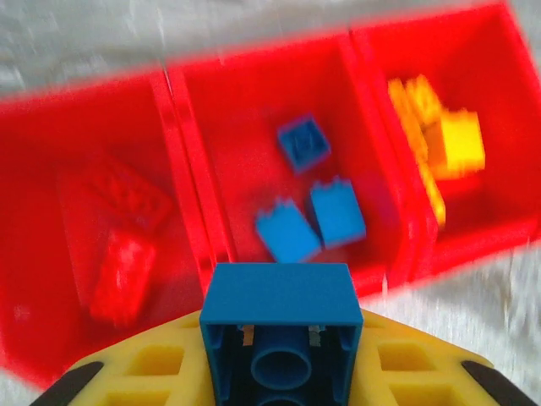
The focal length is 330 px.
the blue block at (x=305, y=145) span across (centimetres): 3.3
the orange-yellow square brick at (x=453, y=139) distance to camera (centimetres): 25.6
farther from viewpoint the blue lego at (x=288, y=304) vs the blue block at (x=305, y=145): blue block
